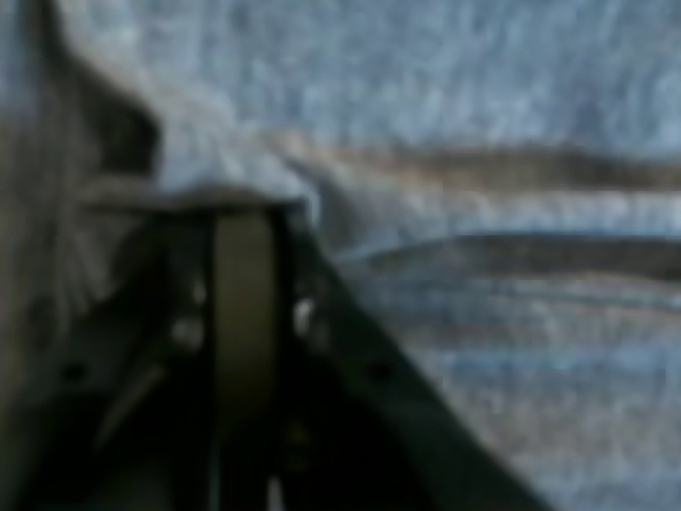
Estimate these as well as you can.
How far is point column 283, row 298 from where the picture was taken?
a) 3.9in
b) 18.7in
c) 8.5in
a
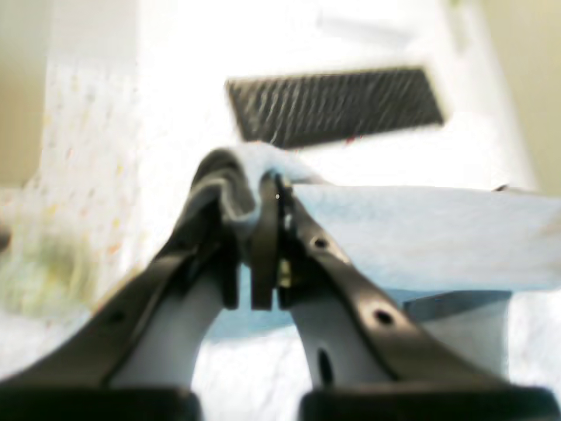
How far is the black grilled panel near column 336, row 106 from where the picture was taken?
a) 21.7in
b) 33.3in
a
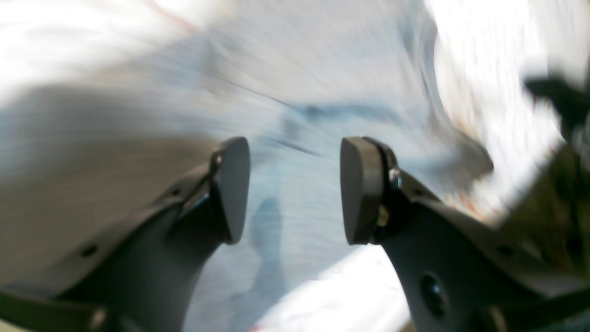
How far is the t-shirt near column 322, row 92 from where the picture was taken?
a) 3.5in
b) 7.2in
b
